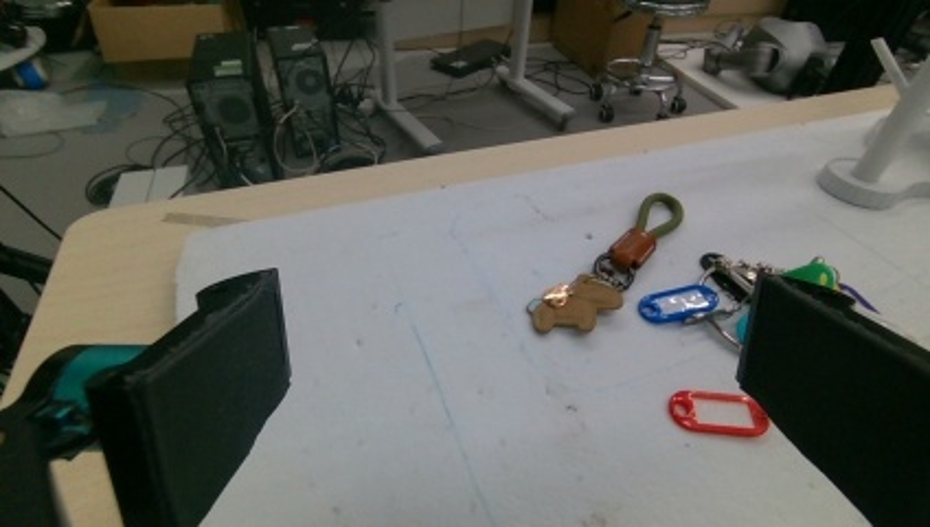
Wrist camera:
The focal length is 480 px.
To reach the horizontal middle of the picture, the red tag at (716, 416) must slide left.
The answer for where the red tag at (716, 416) is vertically in the image relative to the brown leather keychain is down.
Sliding the red tag at (716, 416) over to the blue tag at (678, 304) would move it in the image in this vertical direction: up.
For it to be horizontally centred in the picture, the blue tag at (678, 304) would have to travel to the left.
